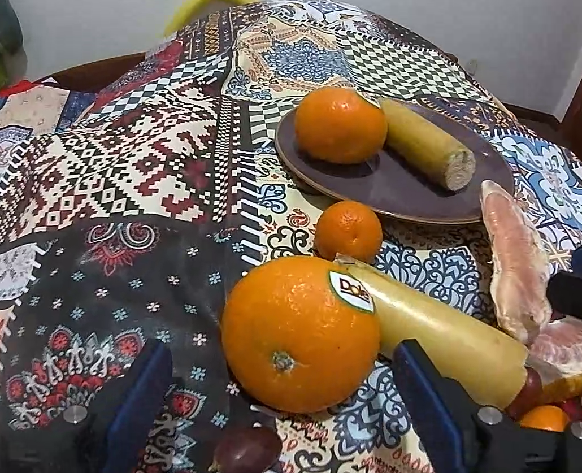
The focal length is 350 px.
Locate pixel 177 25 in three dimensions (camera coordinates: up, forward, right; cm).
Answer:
(87.1, 117.8, -45.6)

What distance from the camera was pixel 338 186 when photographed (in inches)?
8.88

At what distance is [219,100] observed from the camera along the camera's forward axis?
1.045 feet

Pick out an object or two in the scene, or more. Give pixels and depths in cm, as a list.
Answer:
- dark plum (245,451): 10.9 cm
- brown plate (400,205): 21.4 cm
- sticker (352,291): 11.8 cm
- small mandarin (348,239): 17.7 cm

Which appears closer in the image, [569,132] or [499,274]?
[499,274]

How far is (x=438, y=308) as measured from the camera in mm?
146

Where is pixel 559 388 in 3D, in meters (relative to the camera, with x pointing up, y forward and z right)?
(-0.078, 0.131, 0.145)

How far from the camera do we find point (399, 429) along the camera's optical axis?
0.126 meters

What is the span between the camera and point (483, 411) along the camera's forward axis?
2.75 inches

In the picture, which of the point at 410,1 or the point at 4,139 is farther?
the point at 410,1

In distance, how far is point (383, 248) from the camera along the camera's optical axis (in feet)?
0.673

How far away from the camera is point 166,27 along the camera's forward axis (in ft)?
3.854

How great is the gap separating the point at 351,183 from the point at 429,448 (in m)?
0.187

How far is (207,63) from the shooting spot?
430 mm

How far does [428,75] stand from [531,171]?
0.285 m

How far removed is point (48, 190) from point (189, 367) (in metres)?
0.168

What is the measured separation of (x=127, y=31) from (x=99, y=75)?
636mm

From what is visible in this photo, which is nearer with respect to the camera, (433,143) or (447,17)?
(433,143)
